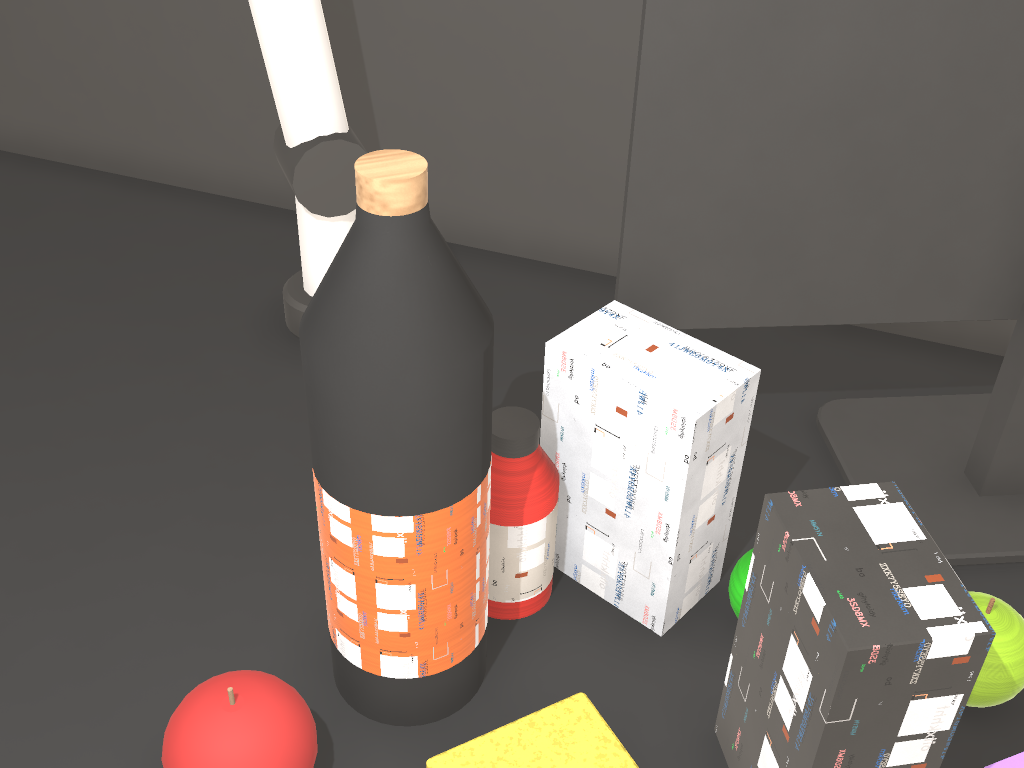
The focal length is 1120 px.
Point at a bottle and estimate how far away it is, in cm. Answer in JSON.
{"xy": [401, 453], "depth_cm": 49.6}
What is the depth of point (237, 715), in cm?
53.1
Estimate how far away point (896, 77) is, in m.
0.603
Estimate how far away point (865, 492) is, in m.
0.513
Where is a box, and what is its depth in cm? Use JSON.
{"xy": [848, 638], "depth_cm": 44.3}
